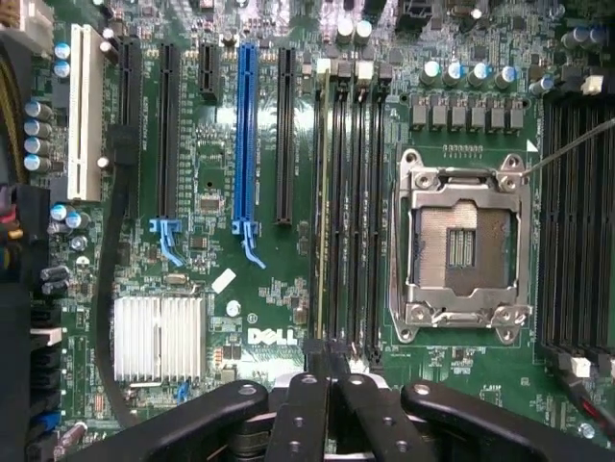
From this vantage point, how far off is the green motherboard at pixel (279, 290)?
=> Somewhere near 8.0 inches.
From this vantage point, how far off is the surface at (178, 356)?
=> Somewhere near 7.7 inches.
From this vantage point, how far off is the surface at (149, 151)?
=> Somewhere near 7.9 inches.
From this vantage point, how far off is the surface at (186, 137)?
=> Somewhere near 7.9 inches.
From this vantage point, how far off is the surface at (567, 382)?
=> Somewhere near 7.5 inches.
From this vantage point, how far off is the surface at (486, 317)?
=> Somewhere near 7.9 inches.
